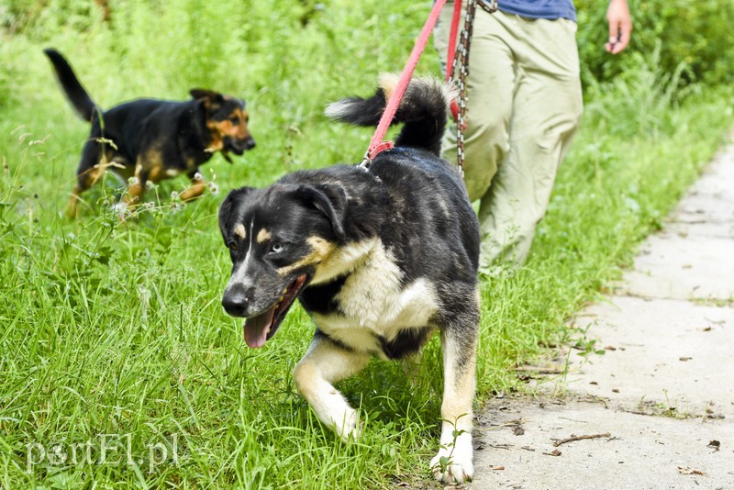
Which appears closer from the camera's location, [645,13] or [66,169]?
[66,169]

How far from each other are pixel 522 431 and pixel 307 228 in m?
1.16

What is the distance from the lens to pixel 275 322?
2.53 m

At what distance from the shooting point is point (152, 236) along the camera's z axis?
3.81 metres

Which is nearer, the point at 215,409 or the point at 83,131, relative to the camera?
the point at 215,409

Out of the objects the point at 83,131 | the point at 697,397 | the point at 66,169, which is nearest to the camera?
the point at 697,397

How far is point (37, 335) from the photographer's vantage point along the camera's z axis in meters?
2.90

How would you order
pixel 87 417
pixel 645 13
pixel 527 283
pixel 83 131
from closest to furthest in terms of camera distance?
pixel 87 417, pixel 527 283, pixel 83 131, pixel 645 13

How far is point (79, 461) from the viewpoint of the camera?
2.36 meters

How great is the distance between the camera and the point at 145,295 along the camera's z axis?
320cm

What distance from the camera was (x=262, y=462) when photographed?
2387mm

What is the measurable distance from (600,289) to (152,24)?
816cm

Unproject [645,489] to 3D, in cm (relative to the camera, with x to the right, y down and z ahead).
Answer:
(86, 76, 249)

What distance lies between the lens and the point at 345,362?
287 cm

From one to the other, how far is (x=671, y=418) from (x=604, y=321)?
124 cm

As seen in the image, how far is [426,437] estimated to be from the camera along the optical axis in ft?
9.48

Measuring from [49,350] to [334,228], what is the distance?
46.8 inches

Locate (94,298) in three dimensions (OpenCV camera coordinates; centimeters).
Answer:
(-108, 21, 318)

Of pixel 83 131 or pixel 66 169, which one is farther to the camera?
pixel 83 131

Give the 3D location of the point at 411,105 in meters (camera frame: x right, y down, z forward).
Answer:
(0.19, -0.60, 3.46)

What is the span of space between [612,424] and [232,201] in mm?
1645

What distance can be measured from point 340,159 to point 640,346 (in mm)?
3343

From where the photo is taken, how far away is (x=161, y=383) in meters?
2.70
